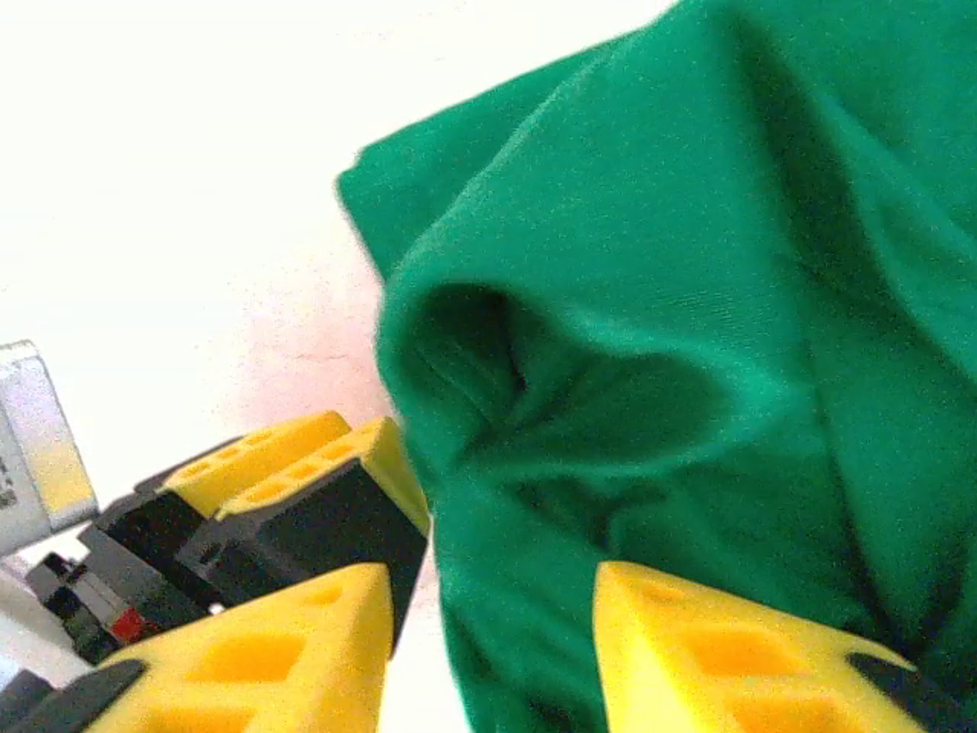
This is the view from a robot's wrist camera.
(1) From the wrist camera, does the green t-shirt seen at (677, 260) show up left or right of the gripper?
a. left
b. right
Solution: b.
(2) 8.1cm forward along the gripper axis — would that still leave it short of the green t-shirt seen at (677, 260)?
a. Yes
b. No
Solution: b.
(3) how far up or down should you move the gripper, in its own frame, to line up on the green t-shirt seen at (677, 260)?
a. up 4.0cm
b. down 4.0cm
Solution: a.
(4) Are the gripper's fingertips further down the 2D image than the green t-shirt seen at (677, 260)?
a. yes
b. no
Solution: a.
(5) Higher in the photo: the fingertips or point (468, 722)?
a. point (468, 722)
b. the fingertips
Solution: b.
